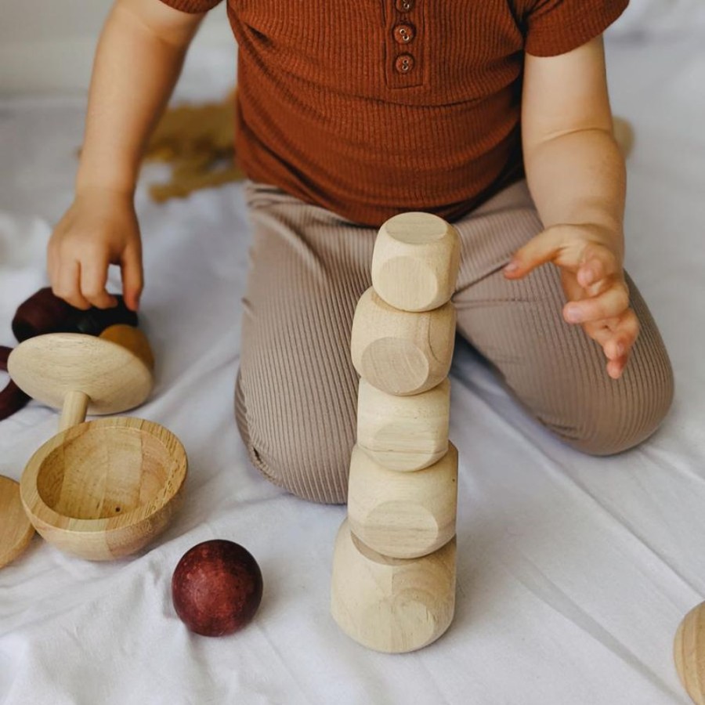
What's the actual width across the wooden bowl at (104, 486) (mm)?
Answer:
About 87 millimeters, judging by the image.
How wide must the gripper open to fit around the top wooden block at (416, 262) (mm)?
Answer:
Approximately 41 millimeters.
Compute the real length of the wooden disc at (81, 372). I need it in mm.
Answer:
Roughly 79 millimeters at its longest.
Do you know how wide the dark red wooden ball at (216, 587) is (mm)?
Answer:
Something like 44 millimeters.
